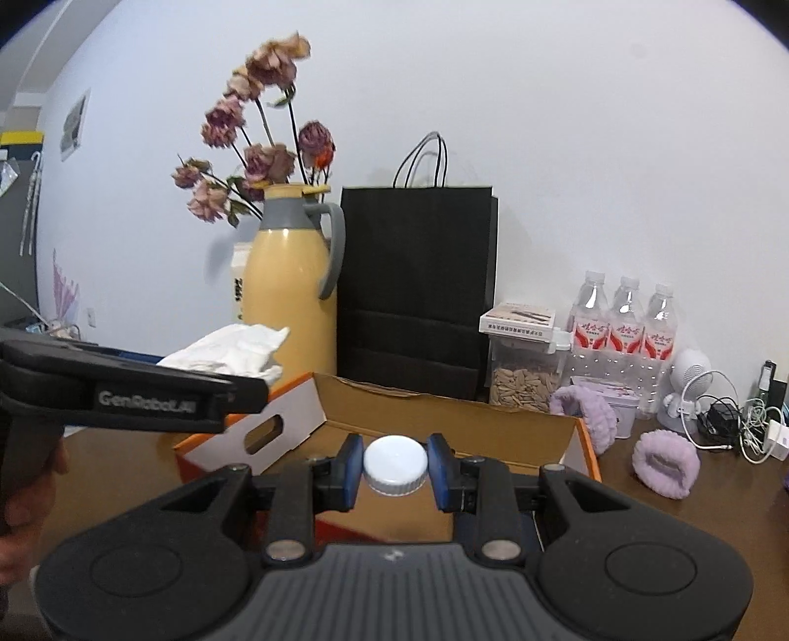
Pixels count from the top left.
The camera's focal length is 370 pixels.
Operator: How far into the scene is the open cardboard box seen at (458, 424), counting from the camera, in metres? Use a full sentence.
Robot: The estimated depth of the open cardboard box seen at (458, 424) from the camera is 0.398 m.
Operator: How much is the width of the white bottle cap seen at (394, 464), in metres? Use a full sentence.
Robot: The white bottle cap seen at (394, 464) has a width of 0.020 m.
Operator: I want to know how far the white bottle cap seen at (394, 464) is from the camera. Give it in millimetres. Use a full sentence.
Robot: From where the picture was taken, the white bottle cap seen at (394, 464) is about 113 mm away.
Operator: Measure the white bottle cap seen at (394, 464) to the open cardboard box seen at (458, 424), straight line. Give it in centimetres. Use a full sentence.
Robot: Measured in 3D, the distance from the white bottle cap seen at (394, 464) to the open cardboard box seen at (458, 424) is 29.7 cm.
